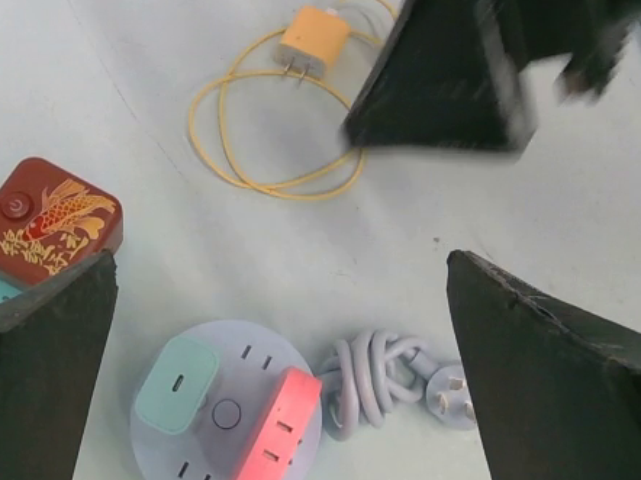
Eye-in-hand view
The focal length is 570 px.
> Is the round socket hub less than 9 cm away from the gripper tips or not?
No
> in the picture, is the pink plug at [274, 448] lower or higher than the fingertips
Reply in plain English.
The pink plug at [274, 448] is lower in the picture.
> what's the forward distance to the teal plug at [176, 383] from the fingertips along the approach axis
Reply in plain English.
Projected onto the approach axis, the distance from the fingertips to the teal plug at [176, 383] comes to 1.9 cm.
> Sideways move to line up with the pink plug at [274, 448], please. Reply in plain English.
The left/right displacement of the pink plug at [274, 448] relative to the tool tip is 0.3 cm left.
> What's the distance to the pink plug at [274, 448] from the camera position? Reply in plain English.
The pink plug at [274, 448] lies at roughly 23.7 cm from the camera.
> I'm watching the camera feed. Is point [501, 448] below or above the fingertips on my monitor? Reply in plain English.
Point [501, 448] appears below the fingertips in the image.
